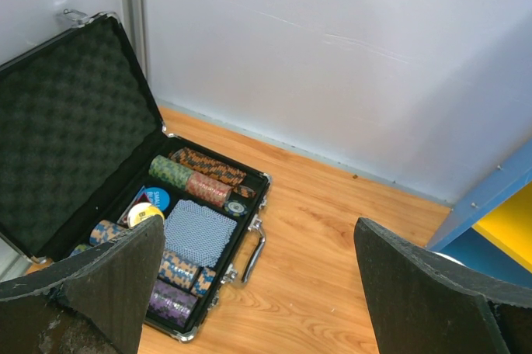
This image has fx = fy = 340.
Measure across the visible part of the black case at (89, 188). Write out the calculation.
True size ≈ 30.0 cm
Edge pixels: (26, 256), (160, 114)
Size in pixels = √((160 - 26)² + (256 - 114)²) = 195 px
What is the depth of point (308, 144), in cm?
70.3
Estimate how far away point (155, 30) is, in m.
0.61
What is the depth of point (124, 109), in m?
0.53
